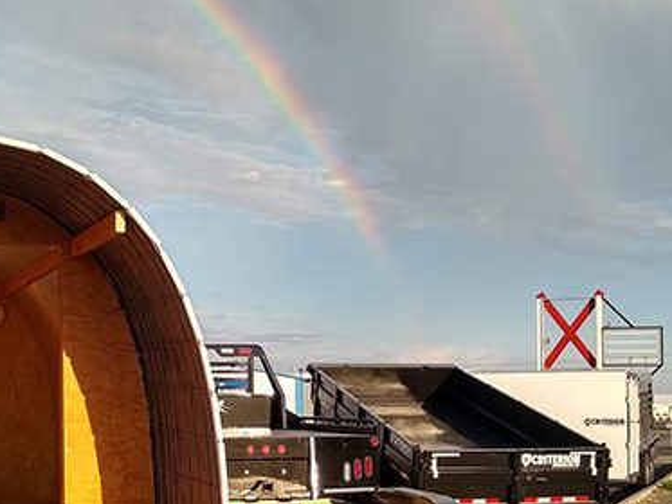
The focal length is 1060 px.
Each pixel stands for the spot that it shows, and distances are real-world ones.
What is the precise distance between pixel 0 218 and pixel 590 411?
438 inches

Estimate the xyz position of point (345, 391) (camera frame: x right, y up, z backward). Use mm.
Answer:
(106, -1662, -12660)

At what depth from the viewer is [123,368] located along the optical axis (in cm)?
638

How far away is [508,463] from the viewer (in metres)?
11.8

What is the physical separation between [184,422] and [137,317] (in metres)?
0.73

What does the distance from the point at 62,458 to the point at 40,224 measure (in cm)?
142

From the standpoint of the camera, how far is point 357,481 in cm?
1040

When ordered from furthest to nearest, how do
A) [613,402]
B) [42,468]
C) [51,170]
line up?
[613,402] > [42,468] > [51,170]

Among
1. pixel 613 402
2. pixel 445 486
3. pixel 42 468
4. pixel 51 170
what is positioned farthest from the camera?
pixel 613 402

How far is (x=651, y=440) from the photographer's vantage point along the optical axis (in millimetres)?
19416

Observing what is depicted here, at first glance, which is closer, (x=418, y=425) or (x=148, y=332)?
(x=148, y=332)

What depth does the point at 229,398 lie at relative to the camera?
11.2m

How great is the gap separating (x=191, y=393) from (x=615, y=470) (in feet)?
39.0

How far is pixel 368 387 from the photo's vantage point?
13.9 metres

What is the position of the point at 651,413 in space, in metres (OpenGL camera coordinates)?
(5.72, -2.97, -19.95)

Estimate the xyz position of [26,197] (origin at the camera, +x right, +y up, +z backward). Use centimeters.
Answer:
(-182, 33, -617)

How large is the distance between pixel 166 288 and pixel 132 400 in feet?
3.83

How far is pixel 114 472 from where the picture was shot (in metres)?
6.26

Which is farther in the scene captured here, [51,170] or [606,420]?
[606,420]

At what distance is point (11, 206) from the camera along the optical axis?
20.5 feet

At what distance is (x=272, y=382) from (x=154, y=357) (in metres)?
5.35

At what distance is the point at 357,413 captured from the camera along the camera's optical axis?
12.1 m

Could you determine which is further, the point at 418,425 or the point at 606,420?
the point at 606,420
